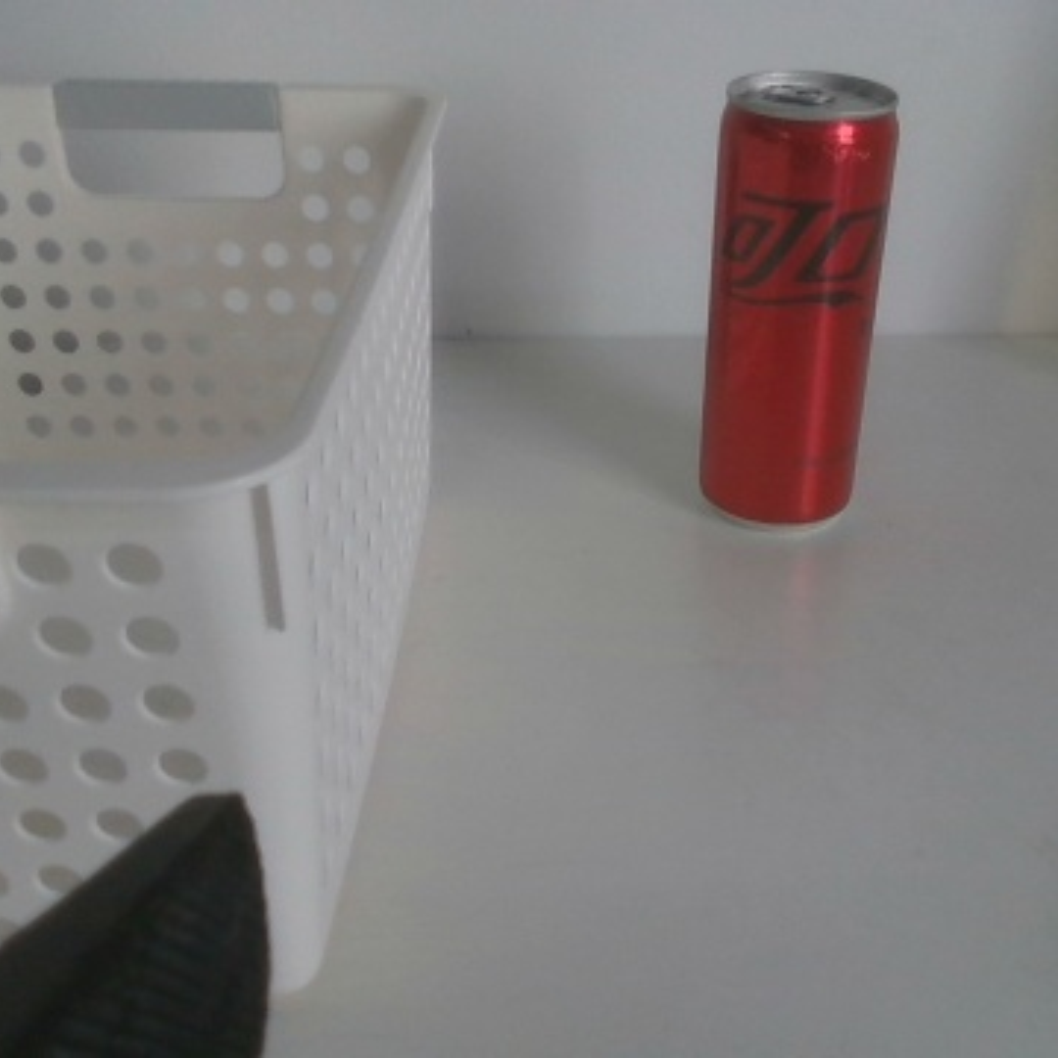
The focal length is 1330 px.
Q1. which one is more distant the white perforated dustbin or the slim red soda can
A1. The slim red soda can.

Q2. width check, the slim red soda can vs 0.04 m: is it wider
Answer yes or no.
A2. Yes.

